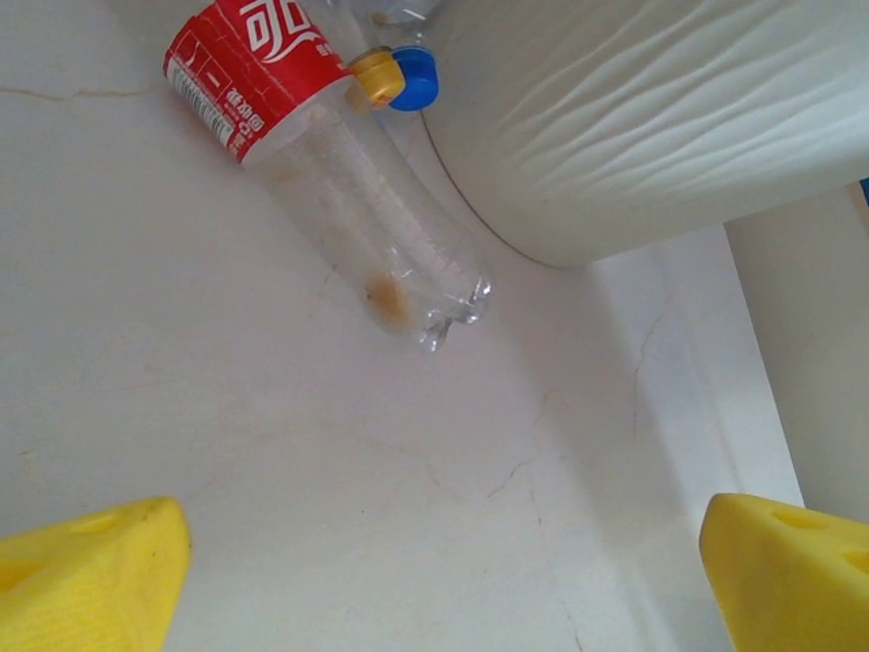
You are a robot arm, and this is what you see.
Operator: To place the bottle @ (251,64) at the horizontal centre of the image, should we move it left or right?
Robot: Right
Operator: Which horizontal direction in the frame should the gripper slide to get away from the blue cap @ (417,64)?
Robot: Right
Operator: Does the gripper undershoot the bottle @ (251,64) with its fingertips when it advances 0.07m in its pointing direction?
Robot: Yes
